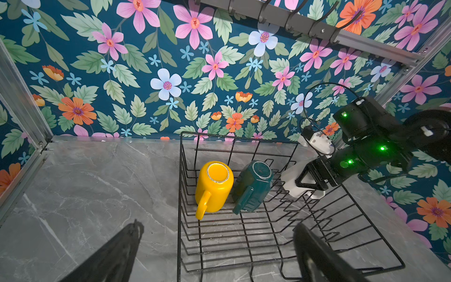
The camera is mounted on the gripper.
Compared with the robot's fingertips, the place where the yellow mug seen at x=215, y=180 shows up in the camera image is higher.
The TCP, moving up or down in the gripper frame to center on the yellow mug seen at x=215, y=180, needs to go 5.2 in down.
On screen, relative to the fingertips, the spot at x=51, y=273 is lower.
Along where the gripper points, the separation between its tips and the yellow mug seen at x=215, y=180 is 8.1 in.
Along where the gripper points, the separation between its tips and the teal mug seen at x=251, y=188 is 8.4 in.
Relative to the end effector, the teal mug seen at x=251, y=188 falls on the right.
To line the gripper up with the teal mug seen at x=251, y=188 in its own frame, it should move 3.2 in right and 6.2 in down.
